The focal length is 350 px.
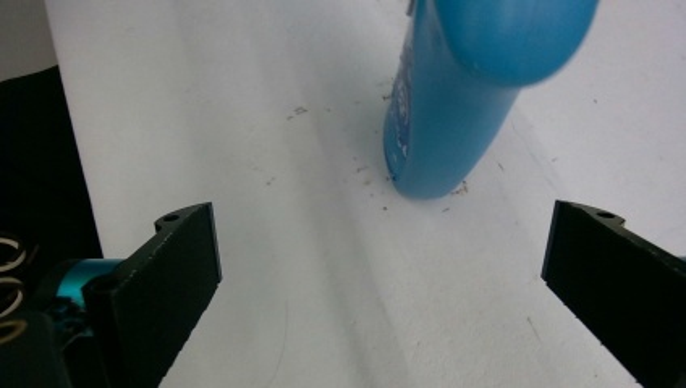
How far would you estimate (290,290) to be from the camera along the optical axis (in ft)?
0.74

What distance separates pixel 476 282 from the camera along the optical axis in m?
0.23

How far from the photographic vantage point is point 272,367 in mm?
213

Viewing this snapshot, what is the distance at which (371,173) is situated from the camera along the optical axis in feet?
0.82

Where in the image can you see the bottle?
(453, 104)

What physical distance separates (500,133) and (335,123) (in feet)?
0.40

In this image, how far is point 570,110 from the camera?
0.857ft

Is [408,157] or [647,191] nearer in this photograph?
[408,157]

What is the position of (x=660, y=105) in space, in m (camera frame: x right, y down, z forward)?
(0.238, -0.065, 0.261)

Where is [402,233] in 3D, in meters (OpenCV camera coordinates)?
(0.040, 0.027, 0.237)

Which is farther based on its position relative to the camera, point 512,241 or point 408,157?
point 512,241

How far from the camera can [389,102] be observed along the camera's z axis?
0.26m

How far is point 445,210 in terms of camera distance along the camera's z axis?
24.1cm

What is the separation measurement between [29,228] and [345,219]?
32.3 cm

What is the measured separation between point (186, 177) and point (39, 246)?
0.21 meters

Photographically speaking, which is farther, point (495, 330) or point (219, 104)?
point (219, 104)

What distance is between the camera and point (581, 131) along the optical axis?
0.26 m

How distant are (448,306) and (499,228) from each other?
63 millimetres
